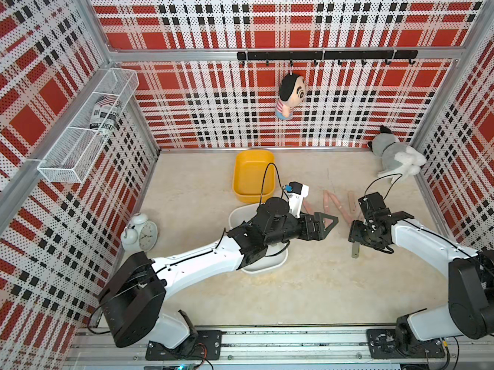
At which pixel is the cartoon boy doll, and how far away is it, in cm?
(292, 88), 92.0 cm
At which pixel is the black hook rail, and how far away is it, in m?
(338, 55), 0.908 m
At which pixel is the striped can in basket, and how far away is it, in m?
(106, 111), 0.762 m
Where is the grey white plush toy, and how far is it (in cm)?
(400, 161), 104.4 cm
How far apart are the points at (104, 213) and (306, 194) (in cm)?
69.1
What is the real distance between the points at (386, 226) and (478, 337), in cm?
26.0
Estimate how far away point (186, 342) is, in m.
0.65
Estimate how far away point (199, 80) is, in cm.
101.0
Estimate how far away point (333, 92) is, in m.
1.07
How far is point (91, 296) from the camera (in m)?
0.84
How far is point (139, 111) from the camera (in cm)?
109.3
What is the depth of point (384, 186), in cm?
110.9
